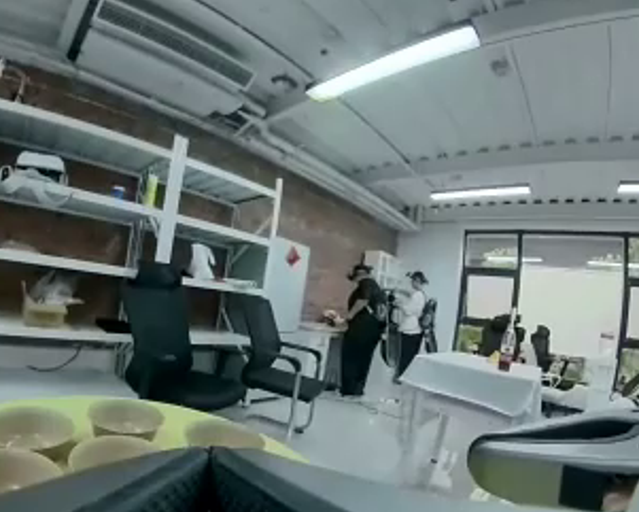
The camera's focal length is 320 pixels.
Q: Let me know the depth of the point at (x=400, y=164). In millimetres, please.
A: Roughly 4749mm from the viewpoint.
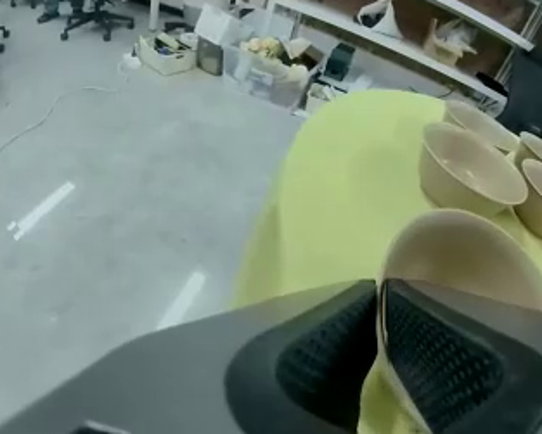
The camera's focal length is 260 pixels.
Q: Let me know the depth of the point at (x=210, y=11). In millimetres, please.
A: Roughly 1531mm from the viewpoint.
